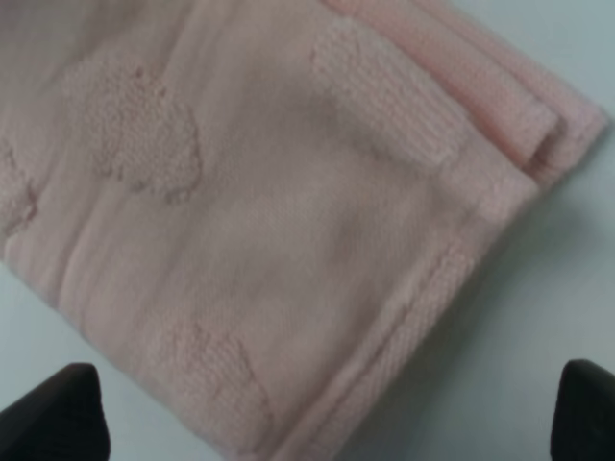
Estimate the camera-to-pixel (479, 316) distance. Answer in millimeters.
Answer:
142 millimeters
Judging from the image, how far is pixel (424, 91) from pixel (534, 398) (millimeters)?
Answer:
77 millimeters
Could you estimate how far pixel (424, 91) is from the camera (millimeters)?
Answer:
134 millimeters
